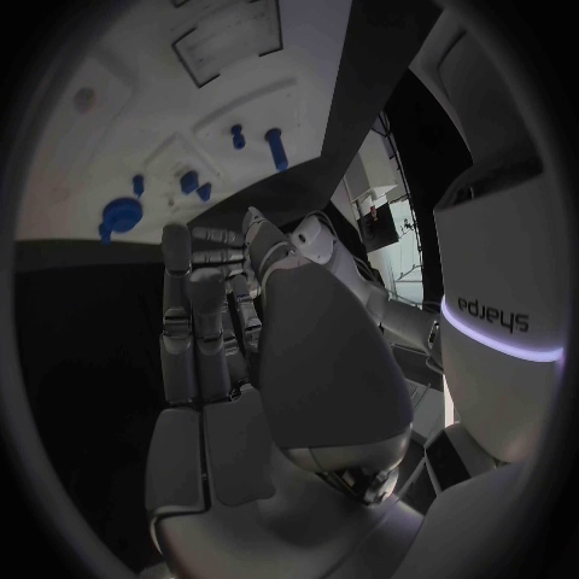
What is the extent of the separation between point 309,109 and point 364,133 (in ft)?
0.487

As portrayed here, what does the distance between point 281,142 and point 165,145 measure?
0.431 feet

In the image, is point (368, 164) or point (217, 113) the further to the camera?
point (368, 164)

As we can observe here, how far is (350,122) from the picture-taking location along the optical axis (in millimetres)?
193

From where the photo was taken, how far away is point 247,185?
278 mm

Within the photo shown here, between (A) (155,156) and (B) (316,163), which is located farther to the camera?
(B) (316,163)

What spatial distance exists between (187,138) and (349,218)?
1.564 meters

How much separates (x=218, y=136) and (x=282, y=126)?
0.255 ft

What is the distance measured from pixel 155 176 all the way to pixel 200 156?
0.061 metres

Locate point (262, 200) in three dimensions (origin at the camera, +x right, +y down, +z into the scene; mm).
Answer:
(-56, -172, 373)

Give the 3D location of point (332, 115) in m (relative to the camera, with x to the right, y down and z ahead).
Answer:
(0.065, -0.194, 0.172)

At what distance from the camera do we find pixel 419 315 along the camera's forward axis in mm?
379

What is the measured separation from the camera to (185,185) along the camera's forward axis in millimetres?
169

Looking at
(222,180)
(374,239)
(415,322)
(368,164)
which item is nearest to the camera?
(222,180)

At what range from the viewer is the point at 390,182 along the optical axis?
1.381 m

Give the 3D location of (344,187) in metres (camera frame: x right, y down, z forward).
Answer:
(0.581, -0.801, 1.429)

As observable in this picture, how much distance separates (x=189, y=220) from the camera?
29.3 centimetres

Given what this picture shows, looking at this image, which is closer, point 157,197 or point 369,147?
point 157,197

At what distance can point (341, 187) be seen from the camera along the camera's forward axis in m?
1.415

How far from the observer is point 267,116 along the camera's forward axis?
14.1 cm

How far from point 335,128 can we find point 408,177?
119.1cm

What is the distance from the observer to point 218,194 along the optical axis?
26.0cm

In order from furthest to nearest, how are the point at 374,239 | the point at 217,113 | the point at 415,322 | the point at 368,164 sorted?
the point at 374,239
the point at 368,164
the point at 415,322
the point at 217,113
